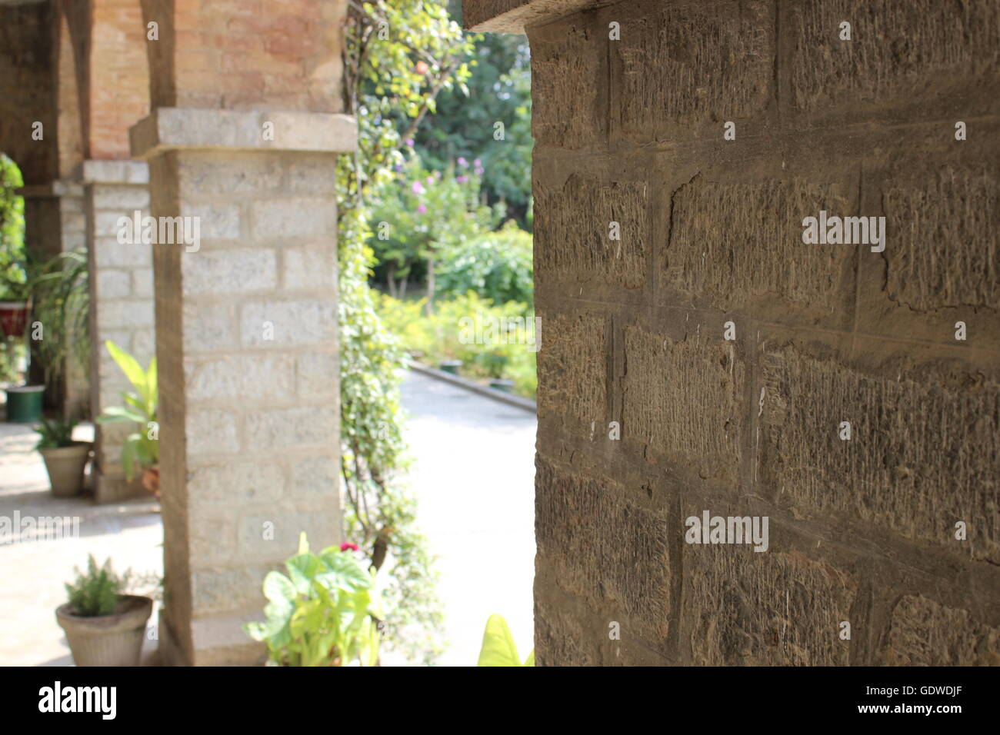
**Tell me the distance from the viewpoint to the stone planter pot at (107, 633). (in centimeters)**
494 cm

**How far away does the weathered stone block at (754, 244) sit from the point where this was shot? (in centimeters)**
251 cm

**Give an estimate of the overall length of the stone pillar at (244, 360). (in centimeters)**
167 cm

**Ignore everything else; how wide is the stone pillar at (244, 360)? (in centimeters)**
53 cm

**What's the distance to the stone capital at (241, 131) from the camera position? (in centimeters)**
467 cm

**How long would the stone capital at (241, 131) be if I held it up to a ruler? (in centimeters)**
68 cm

